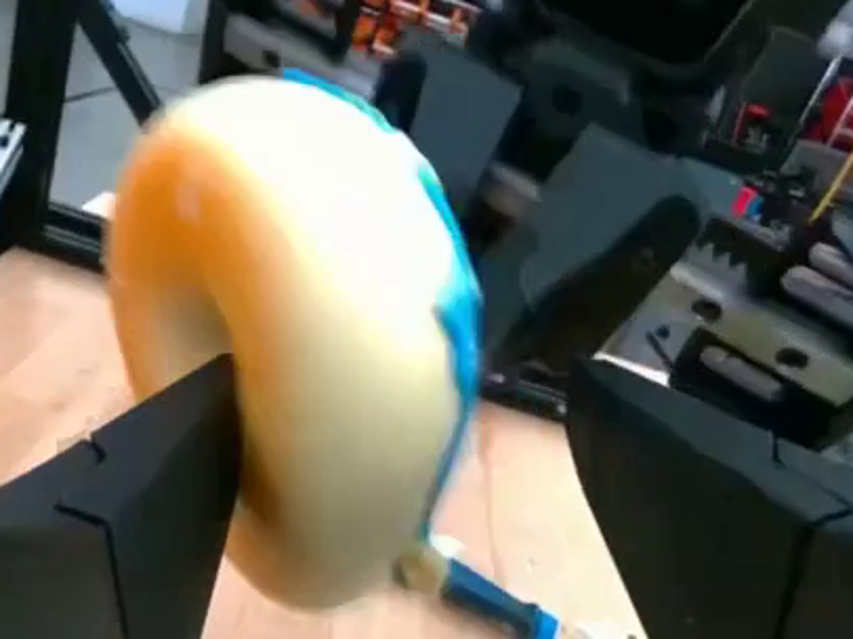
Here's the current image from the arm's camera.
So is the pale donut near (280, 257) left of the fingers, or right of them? left
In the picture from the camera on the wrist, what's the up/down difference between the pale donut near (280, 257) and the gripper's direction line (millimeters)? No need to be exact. 26 up
